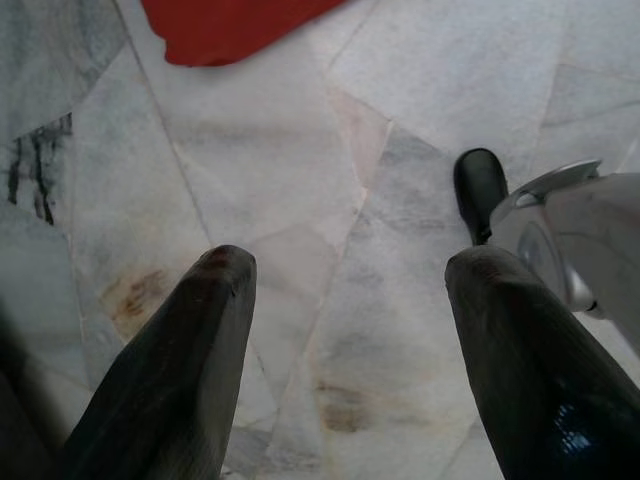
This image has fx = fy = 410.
Of point (352, 34) and point (514, 277), the one nearer the lens is point (514, 277).
A straight line from point (212, 89) to point (352, 34) would be 22.1 centimetres long.
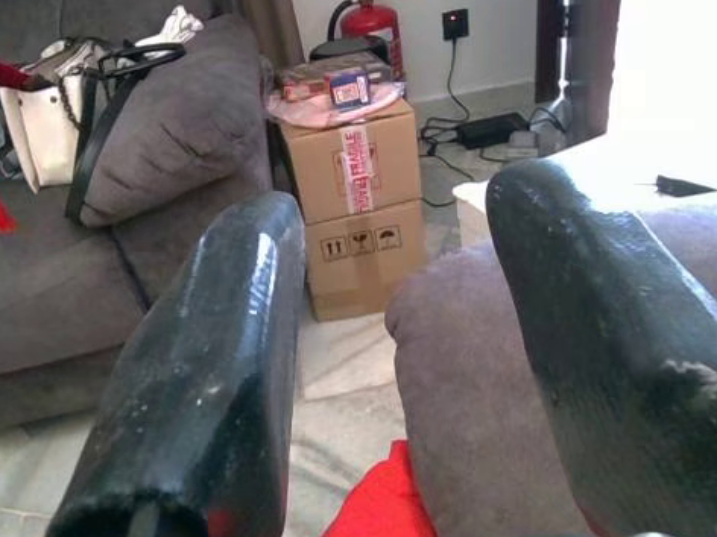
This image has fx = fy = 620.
Of point (430, 534) and point (213, 119), the one nearer the lens is point (430, 534).
A straight line from point (131, 108) to point (236, 266) would be 83.3 centimetres long.
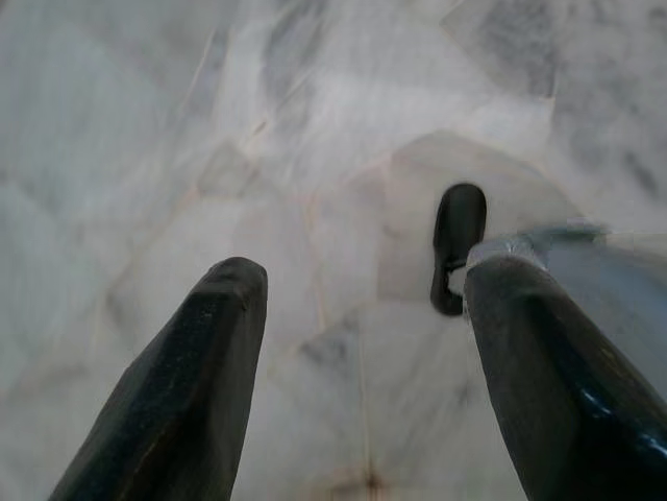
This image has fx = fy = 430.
A straight line from point (335, 129) to point (600, 137) would be 37.7 centimetres long.
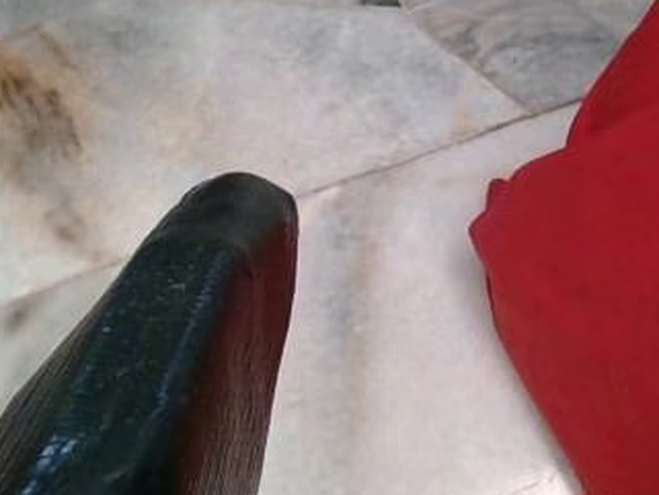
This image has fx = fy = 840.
A straight line from point (339, 50) to point (44, 305) would be 30.3 centimetres long.
